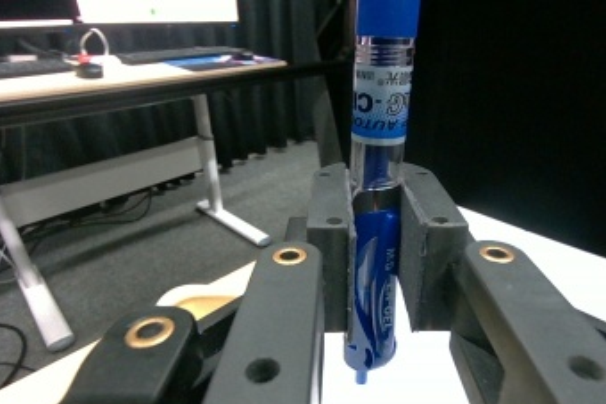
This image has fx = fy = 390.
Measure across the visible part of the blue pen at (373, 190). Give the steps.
True size ≈ 1.0 cm
Edge pixels: (351, 190), (399, 192)
Apparent size = √((399 − 351)² + (192 − 190)²) = 48 px
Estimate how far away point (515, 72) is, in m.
0.91
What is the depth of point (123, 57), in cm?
125.4
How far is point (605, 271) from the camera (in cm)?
43.5
